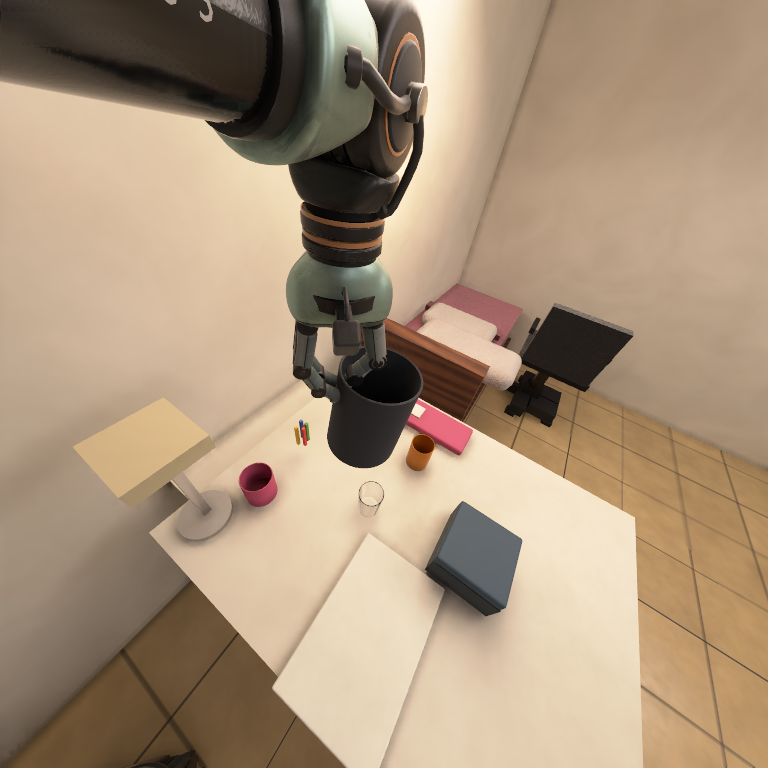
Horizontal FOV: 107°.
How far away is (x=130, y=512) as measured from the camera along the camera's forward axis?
2.554ft

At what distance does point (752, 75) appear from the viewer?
4.168 feet

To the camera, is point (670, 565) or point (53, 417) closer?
point (53, 417)

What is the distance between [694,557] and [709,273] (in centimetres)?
162.6

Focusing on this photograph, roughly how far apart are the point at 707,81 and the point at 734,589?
250.9cm

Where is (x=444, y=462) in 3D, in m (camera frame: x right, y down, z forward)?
(0.197, 0.255, 0.911)

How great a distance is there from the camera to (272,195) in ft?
2.271

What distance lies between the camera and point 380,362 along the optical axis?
11.63 inches

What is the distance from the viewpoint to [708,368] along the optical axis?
1905mm

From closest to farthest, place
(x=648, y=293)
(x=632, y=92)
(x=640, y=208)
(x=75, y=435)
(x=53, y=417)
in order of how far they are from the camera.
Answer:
(x=53, y=417) → (x=75, y=435) → (x=632, y=92) → (x=640, y=208) → (x=648, y=293)

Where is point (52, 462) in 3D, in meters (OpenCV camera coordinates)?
(-0.673, 0.159, 0.569)

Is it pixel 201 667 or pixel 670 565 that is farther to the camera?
pixel 670 565

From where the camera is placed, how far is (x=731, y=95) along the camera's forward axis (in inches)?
52.14

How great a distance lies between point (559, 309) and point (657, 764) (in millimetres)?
1835

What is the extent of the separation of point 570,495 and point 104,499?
4.266ft

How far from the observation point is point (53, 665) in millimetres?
803

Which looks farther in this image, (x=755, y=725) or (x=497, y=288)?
(x=497, y=288)

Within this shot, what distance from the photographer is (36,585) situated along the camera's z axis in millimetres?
657

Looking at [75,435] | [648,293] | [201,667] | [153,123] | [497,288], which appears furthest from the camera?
[497,288]

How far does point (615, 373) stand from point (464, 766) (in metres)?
2.549

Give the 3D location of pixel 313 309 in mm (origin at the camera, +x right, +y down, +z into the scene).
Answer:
(-56, -59, 222)

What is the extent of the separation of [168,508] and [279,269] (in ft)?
2.703

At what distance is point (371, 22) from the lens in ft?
0.366
